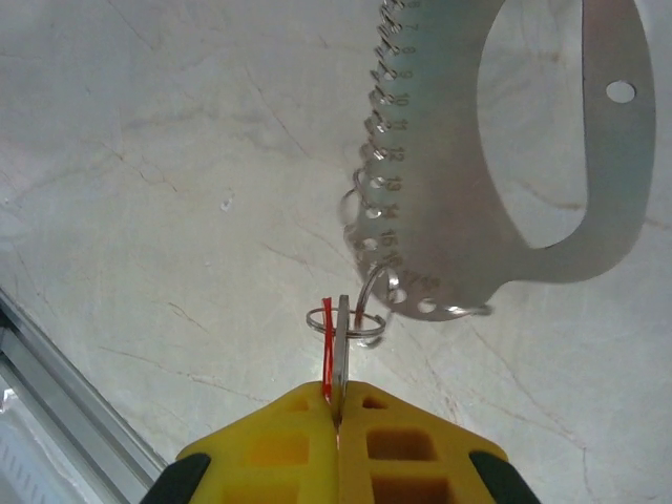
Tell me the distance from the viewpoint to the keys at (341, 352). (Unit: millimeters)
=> Estimated at 82 millimeters.
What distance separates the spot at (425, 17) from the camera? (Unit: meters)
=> 0.166 meters, roughly.
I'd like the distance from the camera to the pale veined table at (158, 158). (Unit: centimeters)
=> Looks like 24.1 centimeters.
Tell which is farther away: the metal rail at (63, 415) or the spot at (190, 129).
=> The farther one is the metal rail at (63, 415).
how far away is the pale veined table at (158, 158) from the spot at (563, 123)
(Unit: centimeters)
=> ~20.8 centimeters
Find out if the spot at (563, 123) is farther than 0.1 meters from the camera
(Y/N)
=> Y
